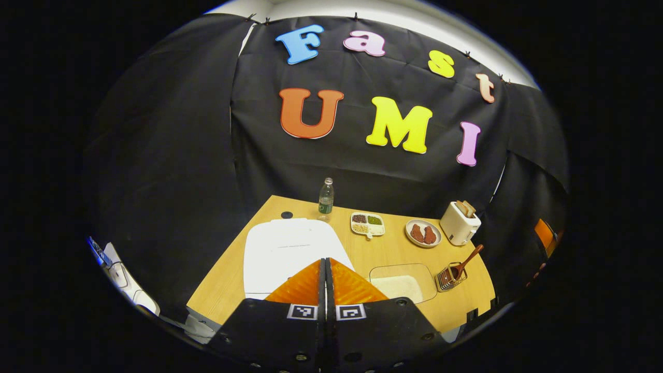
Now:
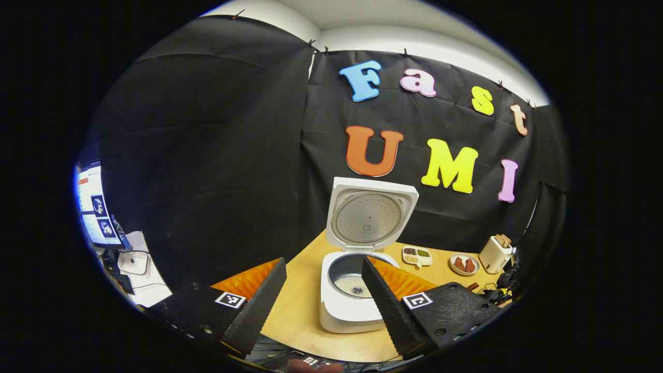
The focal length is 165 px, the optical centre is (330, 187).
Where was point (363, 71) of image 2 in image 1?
[303, 35]
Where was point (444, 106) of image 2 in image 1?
[394, 66]
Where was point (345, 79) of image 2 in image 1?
[281, 44]
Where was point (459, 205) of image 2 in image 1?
[411, 166]
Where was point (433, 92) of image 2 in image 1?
[381, 51]
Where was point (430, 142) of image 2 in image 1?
[375, 100]
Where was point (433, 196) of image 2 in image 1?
[381, 156]
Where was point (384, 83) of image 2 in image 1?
[325, 44]
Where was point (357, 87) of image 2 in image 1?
[293, 51]
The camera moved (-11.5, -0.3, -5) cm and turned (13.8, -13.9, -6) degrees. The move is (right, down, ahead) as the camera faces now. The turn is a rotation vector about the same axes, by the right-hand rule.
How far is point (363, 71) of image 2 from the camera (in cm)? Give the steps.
Same point in image 1: (303, 35)
Lens distortion: too large to triangulate
Depth by eye ≈ 75.9 cm
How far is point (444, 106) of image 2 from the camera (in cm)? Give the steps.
Same point in image 1: (394, 66)
Lens distortion: too large to triangulate
Depth by eye ≈ 66.1 cm
